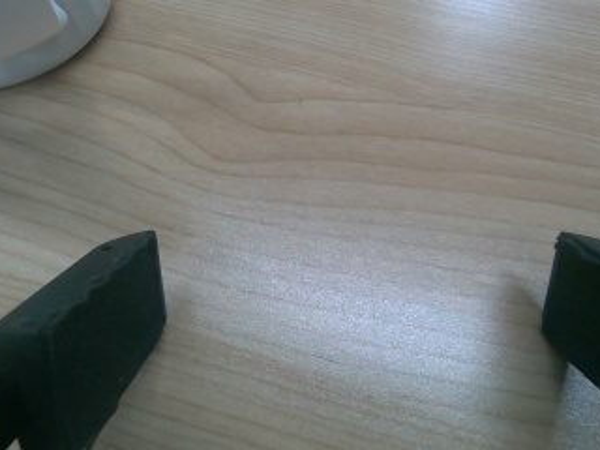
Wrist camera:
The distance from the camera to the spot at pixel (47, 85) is 13.8 centimeters.
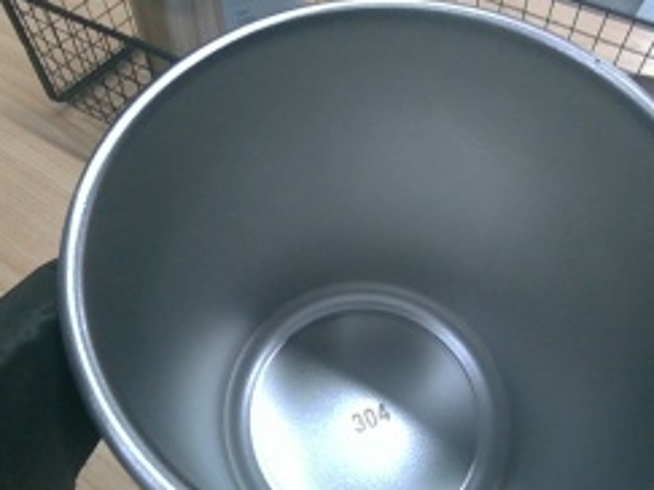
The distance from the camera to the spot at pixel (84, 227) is 7.0 centimeters.
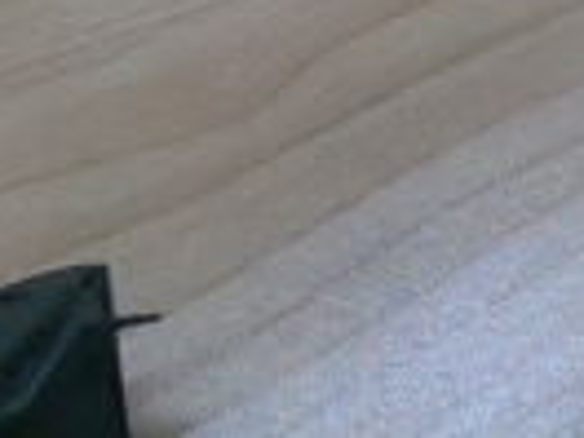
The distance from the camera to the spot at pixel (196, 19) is 13.9 centimeters.
